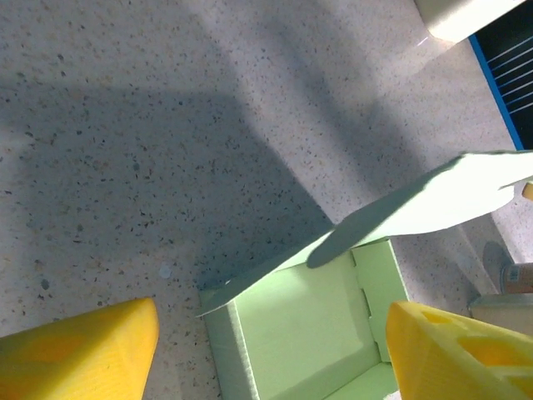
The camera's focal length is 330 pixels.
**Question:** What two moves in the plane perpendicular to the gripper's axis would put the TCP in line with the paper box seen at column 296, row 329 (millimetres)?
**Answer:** It's 20 mm right and 125 mm down in the gripper's frame.

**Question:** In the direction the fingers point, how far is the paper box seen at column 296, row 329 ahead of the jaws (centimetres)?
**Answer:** 10.5 cm.

